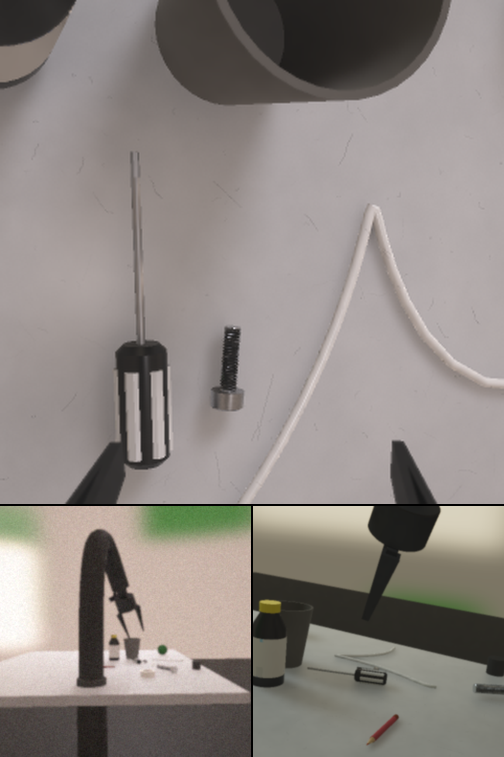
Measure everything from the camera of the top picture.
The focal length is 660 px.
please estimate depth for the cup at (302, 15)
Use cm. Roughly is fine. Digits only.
29
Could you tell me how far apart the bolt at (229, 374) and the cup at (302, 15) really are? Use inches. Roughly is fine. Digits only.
6
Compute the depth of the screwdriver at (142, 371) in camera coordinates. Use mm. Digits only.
267
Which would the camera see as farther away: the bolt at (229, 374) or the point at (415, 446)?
point at (415, 446)
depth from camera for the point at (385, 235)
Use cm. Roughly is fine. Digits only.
33
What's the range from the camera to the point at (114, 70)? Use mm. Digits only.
279
